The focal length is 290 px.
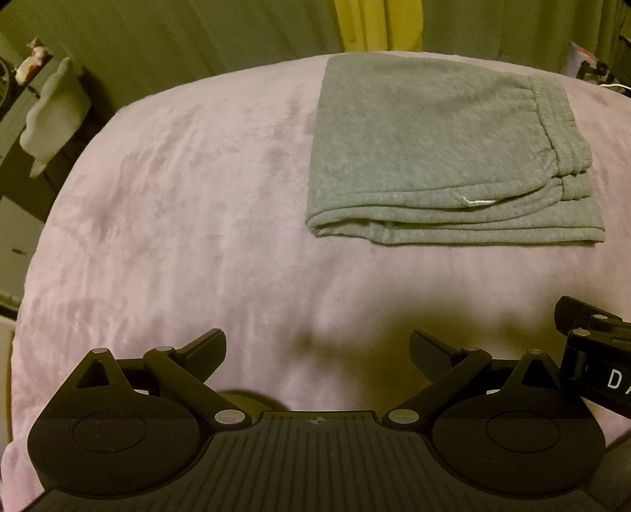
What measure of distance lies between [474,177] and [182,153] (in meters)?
0.387

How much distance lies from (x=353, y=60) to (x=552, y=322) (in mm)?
361

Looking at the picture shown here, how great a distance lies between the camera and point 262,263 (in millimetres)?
276

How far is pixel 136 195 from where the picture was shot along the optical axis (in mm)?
371

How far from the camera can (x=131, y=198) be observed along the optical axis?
1.216ft

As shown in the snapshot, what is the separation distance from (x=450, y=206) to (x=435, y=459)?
0.722ft

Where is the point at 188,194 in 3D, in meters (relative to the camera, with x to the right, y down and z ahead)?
(-0.170, -0.086, 0.354)

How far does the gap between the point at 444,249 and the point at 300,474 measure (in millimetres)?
259

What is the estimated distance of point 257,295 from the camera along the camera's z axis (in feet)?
0.867

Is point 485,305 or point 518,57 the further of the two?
point 518,57

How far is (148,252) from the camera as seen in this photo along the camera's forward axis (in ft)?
1.060

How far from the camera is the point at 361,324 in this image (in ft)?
0.818

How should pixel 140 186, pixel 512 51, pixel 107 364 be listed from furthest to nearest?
pixel 512 51
pixel 140 186
pixel 107 364

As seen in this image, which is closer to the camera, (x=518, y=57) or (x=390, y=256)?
(x=390, y=256)

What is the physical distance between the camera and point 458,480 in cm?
3.9

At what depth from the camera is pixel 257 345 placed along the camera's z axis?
0.250m

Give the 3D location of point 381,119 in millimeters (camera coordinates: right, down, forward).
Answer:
(61, -140, 268)
